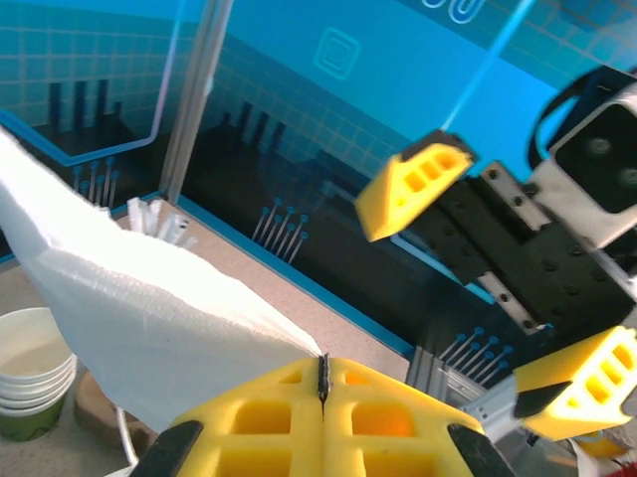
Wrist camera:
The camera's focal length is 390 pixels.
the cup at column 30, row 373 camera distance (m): 0.385
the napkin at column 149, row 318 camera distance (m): 0.113
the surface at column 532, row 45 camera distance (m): 0.609
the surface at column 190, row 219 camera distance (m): 0.937
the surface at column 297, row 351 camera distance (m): 0.110
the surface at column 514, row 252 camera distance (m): 0.216
